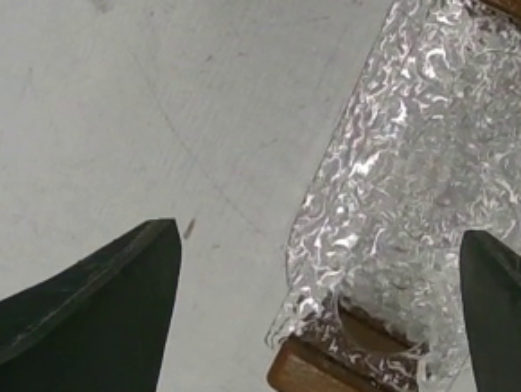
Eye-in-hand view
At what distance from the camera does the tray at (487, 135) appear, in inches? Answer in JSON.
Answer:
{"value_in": 12.7}
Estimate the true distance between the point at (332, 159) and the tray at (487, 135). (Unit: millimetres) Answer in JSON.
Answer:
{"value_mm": 76}
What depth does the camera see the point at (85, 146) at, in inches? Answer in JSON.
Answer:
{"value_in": 15.6}
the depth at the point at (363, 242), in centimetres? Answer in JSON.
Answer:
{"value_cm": 34.8}
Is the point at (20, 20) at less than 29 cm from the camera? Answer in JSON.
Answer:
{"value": false}
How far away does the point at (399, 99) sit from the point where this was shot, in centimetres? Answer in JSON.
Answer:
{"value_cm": 33.5}
